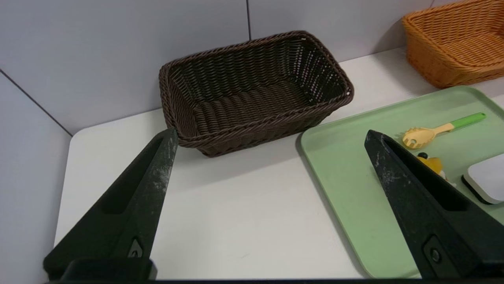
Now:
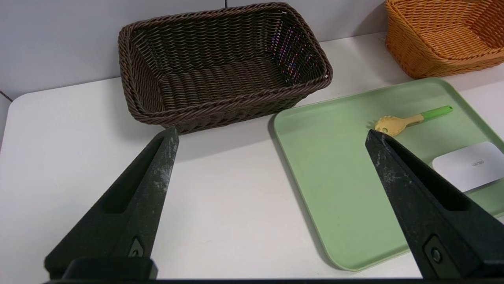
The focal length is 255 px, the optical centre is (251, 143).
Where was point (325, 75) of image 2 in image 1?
[347, 93]
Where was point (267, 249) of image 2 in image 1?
[302, 263]
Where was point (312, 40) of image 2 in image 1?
[332, 61]
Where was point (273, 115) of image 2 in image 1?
[300, 133]
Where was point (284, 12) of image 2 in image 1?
[303, 38]
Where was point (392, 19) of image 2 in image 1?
[410, 34]
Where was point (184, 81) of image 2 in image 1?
[215, 108]
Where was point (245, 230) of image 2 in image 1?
[279, 245]
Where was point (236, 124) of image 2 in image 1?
[265, 144]
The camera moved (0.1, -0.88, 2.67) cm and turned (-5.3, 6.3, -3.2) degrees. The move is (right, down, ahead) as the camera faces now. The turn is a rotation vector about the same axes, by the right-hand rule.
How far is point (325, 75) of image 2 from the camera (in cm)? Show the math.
Match in image 1: (347, 93)
Lens distortion: small
Without the rotation = (347, 93) rotated by (5.3, -6.3, 3.2) degrees = (321, 75)
Parallax in x = 321 - 325 = -4 px, too small to triangulate
Estimated depth ≈ 37.4 cm
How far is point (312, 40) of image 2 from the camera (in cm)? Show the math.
Match in image 1: (332, 61)
Lens distortion: small
Without the rotation = (332, 61) rotated by (5.3, -6.3, 3.2) degrees = (309, 41)
Parallax in x = 309 - 312 = -3 px, too small to triangulate
Estimated depth ≈ 41.1 cm
